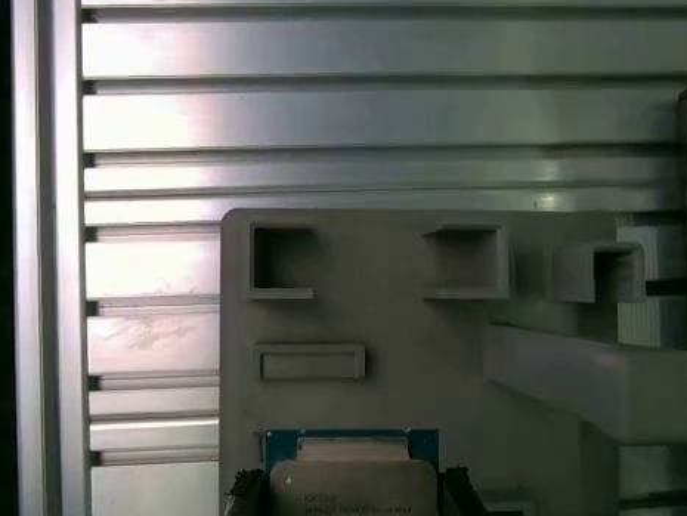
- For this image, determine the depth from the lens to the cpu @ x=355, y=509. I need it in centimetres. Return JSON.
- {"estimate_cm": 14.8}
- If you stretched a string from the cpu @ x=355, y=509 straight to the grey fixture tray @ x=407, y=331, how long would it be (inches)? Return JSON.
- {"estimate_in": 6.9}
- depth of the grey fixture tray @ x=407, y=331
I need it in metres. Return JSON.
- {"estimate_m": 0.318}
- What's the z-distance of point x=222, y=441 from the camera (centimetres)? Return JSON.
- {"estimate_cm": 30.4}
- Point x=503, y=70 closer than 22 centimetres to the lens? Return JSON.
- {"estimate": false}
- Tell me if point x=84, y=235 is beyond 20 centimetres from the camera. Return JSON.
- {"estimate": true}
